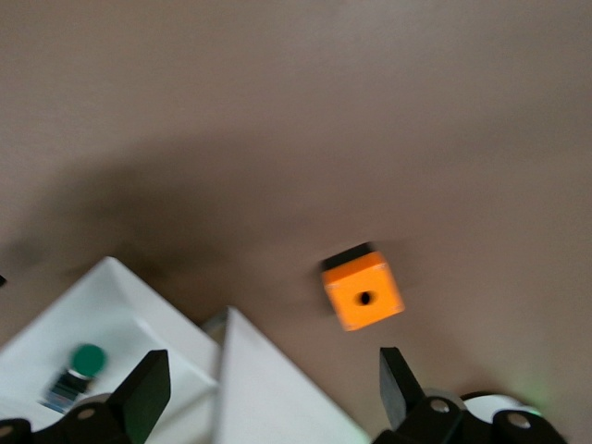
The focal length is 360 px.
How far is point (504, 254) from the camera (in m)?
0.50
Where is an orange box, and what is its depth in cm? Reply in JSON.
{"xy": [361, 287], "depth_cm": 43.5}
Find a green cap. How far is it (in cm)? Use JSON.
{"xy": [89, 358], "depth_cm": 40.4}
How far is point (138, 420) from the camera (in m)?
0.12
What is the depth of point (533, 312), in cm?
54.5
